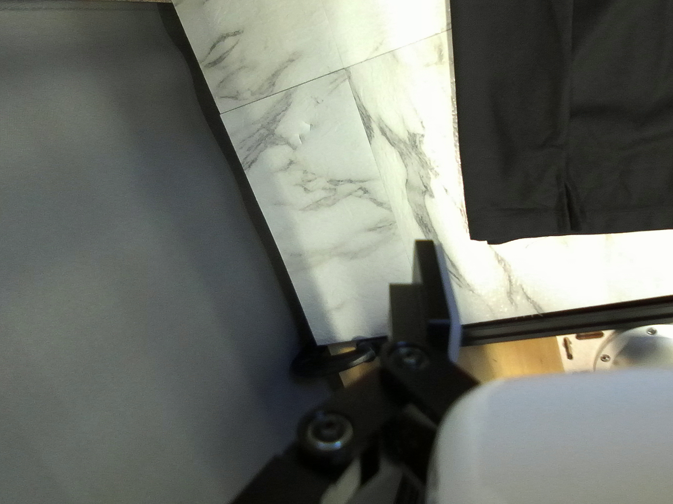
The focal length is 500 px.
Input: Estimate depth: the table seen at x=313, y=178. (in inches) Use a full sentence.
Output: The distance between the lens and the table seen at x=313, y=178 is 22.6 in.
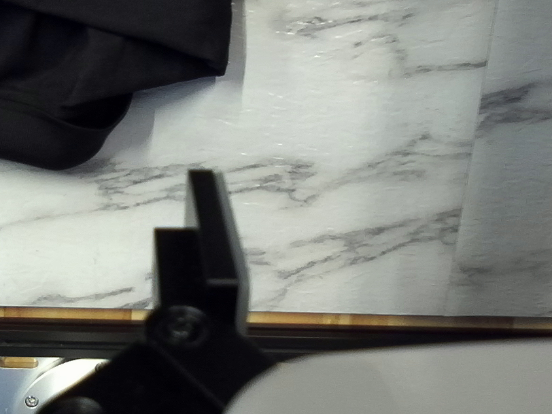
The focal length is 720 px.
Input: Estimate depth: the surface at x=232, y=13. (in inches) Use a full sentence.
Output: The distance between the lens and the surface at x=232, y=13 is 17.1 in.
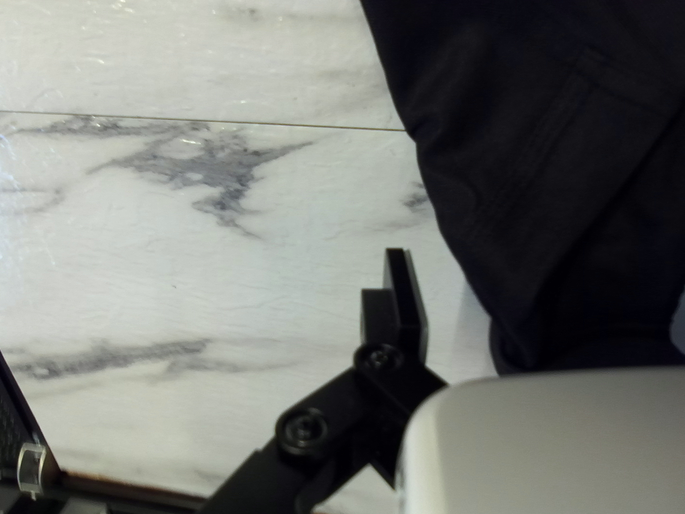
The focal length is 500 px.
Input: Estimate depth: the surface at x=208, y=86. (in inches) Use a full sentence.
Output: The distance between the lens and the surface at x=208, y=86 is 7.8 in.
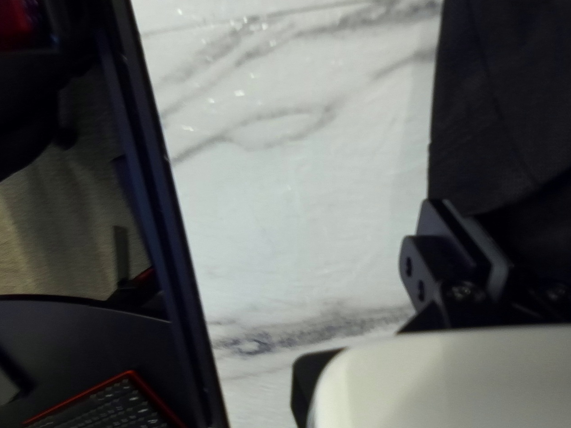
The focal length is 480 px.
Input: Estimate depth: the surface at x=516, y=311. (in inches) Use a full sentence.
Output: The distance between the lens and the surface at x=516, y=311 is 4.6 in.
